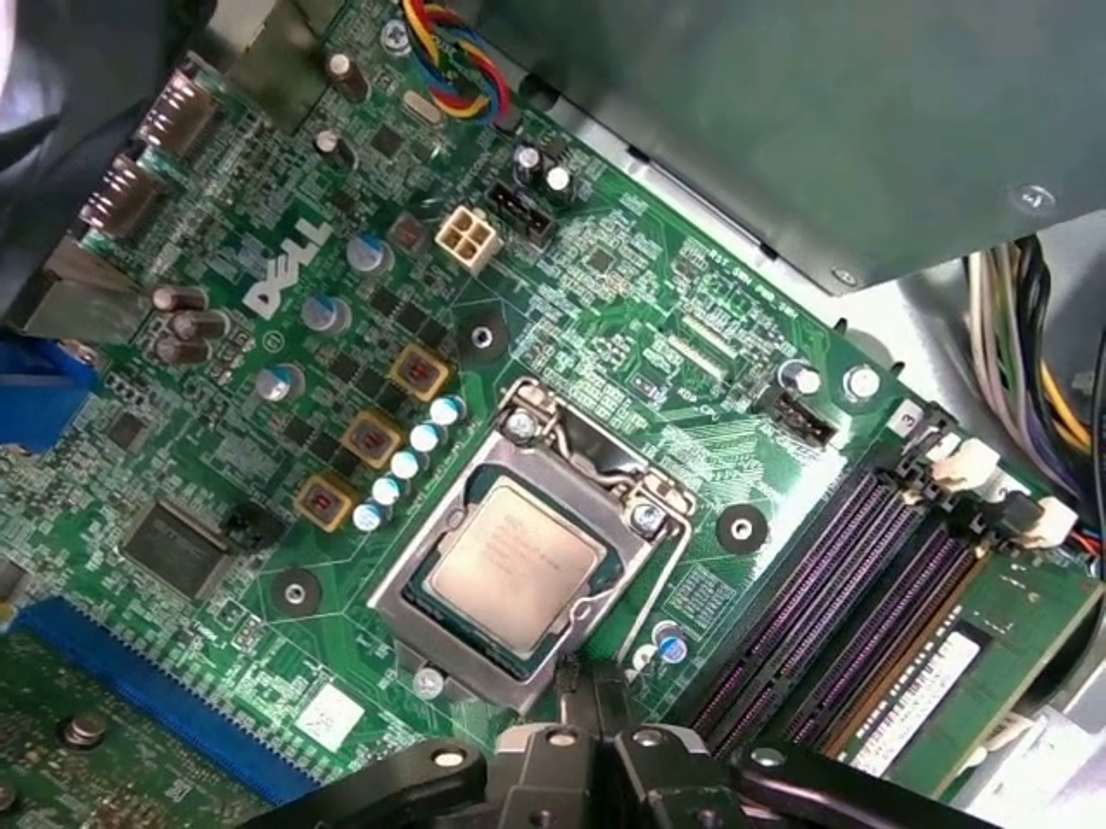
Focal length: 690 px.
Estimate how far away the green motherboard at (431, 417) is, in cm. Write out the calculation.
Actual span ≈ 16.1 cm
Edges: (219, 710), (613, 166)
Span in pixels = √((613 - 219)² + (710 - 166)²) = 672 px
Distance from the camera = focal length × actual span / span in pixels = 690 × 16.1 / 672 = 16.5 cm
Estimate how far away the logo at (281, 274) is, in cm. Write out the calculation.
Actual span ≈ 2.4 cm
Edges: (256, 311), (315, 226)
Span in pixels = √((315 - 256)² + (311 - 226)²) = 103 px
Distance from the camera = focal length × actual span / span in pixels = 690 × 2.4 / 103 = 16.1 cm
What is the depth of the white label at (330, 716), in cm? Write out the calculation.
Actual span ≈ 1.3 cm
Edges: (315, 738), (345, 696)
Span in pixels = √((345 - 315)² + (738 - 696)²) = 52 px
Distance from the camera = focal length × actual span / span in pixels = 690 × 1.3 / 52 = 17.2 cm
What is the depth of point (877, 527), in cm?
15.6
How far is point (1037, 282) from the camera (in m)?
0.14
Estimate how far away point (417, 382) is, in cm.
15.3
